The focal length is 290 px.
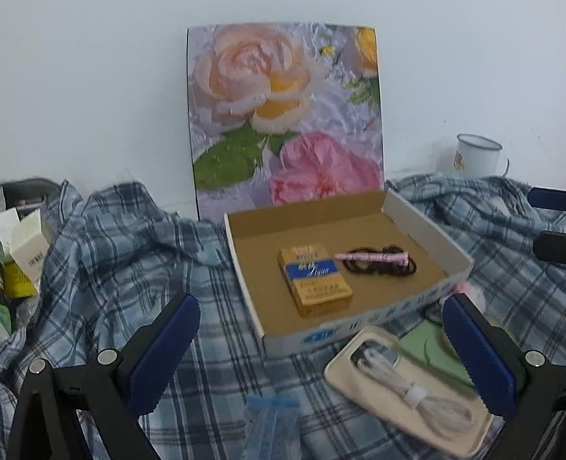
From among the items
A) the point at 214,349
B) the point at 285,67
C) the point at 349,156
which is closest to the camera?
the point at 214,349

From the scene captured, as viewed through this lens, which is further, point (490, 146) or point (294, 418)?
point (490, 146)

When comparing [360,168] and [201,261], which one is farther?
[360,168]

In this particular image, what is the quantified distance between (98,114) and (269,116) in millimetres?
288

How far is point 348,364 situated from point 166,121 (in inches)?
16.77

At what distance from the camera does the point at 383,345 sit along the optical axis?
0.801ft

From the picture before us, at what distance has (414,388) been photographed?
7.31 inches

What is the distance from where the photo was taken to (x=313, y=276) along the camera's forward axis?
29.6cm

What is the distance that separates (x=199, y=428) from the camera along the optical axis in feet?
0.611

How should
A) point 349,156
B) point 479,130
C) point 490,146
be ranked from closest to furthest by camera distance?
point 349,156 < point 490,146 < point 479,130

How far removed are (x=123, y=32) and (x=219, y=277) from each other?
39.8 centimetres

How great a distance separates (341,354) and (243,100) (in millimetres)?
343

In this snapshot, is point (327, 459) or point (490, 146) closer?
point (327, 459)

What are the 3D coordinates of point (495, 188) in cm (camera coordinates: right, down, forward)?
(42.3, -7.8, 47.2)

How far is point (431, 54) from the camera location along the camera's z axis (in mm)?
472

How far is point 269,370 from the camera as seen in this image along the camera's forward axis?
230 mm

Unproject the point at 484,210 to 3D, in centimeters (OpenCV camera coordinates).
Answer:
(30.7, -2.6, 37.3)

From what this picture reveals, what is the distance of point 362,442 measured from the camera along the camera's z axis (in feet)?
0.553

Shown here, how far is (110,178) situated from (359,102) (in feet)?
1.426

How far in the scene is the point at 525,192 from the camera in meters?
0.427

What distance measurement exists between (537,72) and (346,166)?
2.555 ft

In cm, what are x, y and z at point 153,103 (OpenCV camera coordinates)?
(-21.3, -19.5, 40.6)

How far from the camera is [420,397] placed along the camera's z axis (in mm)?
179
